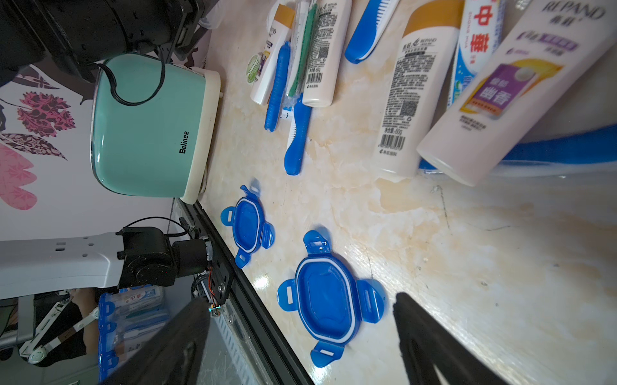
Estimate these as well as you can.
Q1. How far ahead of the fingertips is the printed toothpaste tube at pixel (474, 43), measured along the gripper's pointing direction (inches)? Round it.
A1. Still 4 in.

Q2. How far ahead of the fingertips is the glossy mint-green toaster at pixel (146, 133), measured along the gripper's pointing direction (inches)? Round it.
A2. Still 13 in.

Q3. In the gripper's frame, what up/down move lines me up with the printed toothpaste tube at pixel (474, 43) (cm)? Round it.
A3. Shift 10 cm up.

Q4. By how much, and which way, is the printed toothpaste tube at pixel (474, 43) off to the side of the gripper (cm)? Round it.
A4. It comes to 11 cm right.

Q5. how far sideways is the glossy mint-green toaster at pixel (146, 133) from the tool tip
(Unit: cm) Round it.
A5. Something like 28 cm left.

